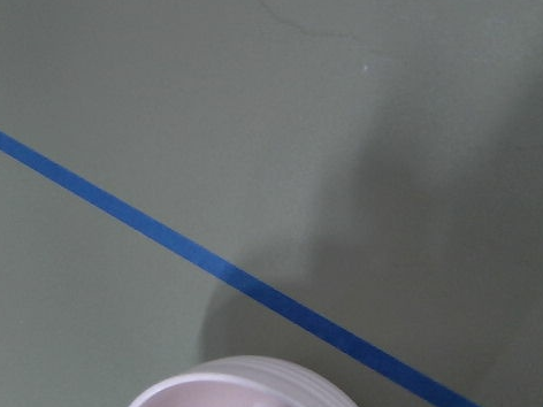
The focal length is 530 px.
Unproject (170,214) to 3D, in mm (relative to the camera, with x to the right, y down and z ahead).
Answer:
(-48, 5, 257)

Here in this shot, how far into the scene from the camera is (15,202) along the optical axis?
300mm

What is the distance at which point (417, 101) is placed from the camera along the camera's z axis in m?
0.201

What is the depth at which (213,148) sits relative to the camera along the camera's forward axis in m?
0.241

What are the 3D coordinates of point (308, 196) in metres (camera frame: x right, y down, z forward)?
(0.016, -0.003, 0.226)

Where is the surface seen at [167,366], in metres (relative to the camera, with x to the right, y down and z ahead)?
(-0.054, 0.084, 0.275)

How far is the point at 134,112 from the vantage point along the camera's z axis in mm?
255

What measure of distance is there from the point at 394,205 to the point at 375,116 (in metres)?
0.036

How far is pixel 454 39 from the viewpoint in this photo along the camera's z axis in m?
0.191

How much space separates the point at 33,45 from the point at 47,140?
4.9cm

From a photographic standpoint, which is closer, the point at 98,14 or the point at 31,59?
the point at 98,14

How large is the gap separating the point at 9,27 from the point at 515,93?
246 mm

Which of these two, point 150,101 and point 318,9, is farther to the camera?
point 150,101

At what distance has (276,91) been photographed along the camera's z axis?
0.733 feet

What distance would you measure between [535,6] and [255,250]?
0.145m

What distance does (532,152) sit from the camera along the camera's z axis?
0.187m

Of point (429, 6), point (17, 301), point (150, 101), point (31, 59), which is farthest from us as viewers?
point (17, 301)

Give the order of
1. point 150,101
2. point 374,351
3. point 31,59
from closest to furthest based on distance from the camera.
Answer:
point 374,351 < point 150,101 < point 31,59

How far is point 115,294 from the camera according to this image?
0.281m

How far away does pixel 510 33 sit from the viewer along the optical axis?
0.183 meters

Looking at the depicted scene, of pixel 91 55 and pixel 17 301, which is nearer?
pixel 91 55

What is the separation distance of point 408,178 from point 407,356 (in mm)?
75
